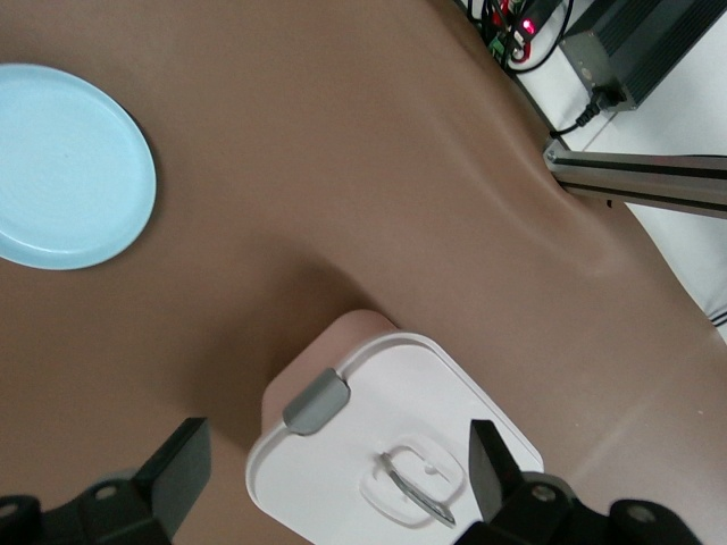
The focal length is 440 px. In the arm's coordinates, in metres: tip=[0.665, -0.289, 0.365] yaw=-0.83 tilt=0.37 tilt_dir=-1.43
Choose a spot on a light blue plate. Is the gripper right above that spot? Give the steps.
Light blue plate: at (76, 164)
Spot straight below the gripper: (259, 245)
Gap right in the image: about -0.167 m
Gap up in the image: about 0.096 m
Image right, in the arm's axes = (cos(yaw), sin(yaw)) = (cos(-0.83), sin(-0.83)) = (0.675, -0.738)
Image up, in the arm's axes = (-sin(yaw), cos(yaw)) = (0.738, 0.675)
Move = gap right * image right + gap up * image up = -0.167 * (0.675, -0.738) + 0.096 * (0.738, 0.675) = (-0.042, 0.188) m
New position = tip + move = (0.665, -0.289) + (-0.042, 0.188) = (0.623, -0.101) m
Distance to move = sqrt((-0.042)^2 + 0.188^2) = 0.193 m
Lined up (within 0.02 m)? 0.193 >= 0.02, so no
